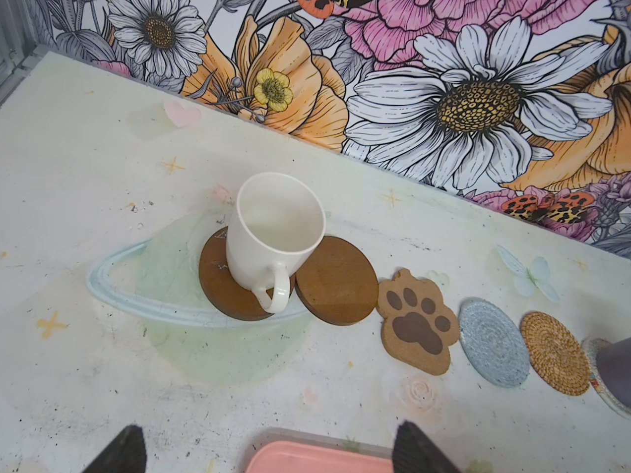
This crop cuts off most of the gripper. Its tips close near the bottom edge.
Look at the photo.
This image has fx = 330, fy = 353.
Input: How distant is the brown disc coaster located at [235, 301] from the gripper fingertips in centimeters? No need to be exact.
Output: About 26 centimeters straight-line.
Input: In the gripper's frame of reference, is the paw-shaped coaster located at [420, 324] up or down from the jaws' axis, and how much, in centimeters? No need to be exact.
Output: It's 17 centimeters down in the gripper's frame.
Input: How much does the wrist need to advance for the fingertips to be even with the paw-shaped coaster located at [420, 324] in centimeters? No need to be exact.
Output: 27 centimeters in the pointing direction.
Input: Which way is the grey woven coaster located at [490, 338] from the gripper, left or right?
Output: My answer: right.
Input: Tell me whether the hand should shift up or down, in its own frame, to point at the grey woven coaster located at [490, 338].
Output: To aim directly at the grey woven coaster located at [490, 338], the end effector must shift, in its own frame, down.
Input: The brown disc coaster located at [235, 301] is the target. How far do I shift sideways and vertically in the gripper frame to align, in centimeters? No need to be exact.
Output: Move the gripper 3 centimeters left and 11 centimeters down.
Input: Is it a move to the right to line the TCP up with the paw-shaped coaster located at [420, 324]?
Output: yes
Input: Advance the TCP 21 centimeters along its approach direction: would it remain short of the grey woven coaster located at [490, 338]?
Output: yes
